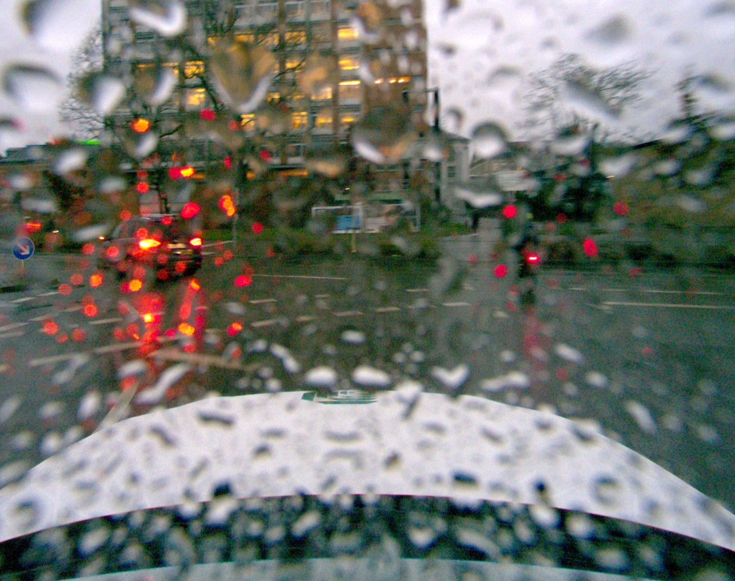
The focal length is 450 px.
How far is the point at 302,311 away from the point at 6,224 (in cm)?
882

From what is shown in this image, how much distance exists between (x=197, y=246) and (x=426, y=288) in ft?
20.2

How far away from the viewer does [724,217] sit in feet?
103

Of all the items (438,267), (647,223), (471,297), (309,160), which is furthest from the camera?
(309,160)

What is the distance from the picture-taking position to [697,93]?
605 inches

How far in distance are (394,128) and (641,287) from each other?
4820 cm

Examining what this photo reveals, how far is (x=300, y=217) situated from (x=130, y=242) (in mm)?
30982

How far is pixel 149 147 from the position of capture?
27.4 metres

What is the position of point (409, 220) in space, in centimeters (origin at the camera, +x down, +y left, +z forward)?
(-445, -254, 2869)

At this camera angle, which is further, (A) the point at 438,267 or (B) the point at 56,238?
(A) the point at 438,267

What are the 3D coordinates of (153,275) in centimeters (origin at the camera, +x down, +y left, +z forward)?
(-39, 551, 1131)

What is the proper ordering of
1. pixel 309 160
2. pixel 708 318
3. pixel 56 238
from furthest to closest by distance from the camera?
pixel 309 160 > pixel 56 238 > pixel 708 318

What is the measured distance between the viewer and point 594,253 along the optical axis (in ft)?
58.4

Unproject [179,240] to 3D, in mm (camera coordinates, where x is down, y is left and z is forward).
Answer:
(-1296, 4996, 11619)

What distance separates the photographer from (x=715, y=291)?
10152 mm

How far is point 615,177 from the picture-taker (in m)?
39.1

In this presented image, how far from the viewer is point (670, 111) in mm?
15782

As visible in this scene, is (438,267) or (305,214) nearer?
(438,267)

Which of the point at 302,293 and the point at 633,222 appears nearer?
the point at 302,293

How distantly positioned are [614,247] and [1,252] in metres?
19.2

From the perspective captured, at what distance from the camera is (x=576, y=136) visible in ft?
149

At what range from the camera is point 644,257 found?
1657cm

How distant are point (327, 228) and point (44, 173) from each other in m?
19.2
